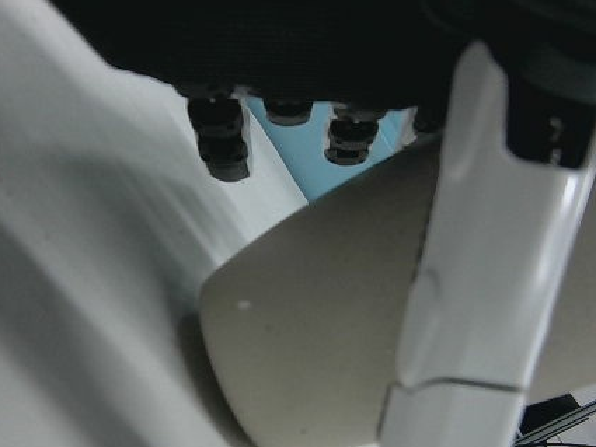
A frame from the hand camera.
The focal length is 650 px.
> Is it more than 0.05 m from the camera to the spot at x=498, y=194?
Yes
> What's the distance from my viewpoint to the spot at x=591, y=108? Use m. No need to be exact.
Maybe 0.07 m.
> Between the spot at x=138, y=9 and the spot at x=184, y=341, which is nearer the lens?
Going with the spot at x=138, y=9.
> Which one is more distant from the lens: the spot at x=150, y=433 or the spot at x=570, y=135?
The spot at x=150, y=433 is further.
> distance from camera to the spot at x=424, y=276? Use m. No need to be exact.
Depth: 0.08 m.
> So how far is the spot at x=570, y=135 from the spot at x=138, y=9? Use m. No need to be exact.
It's about 0.05 m.
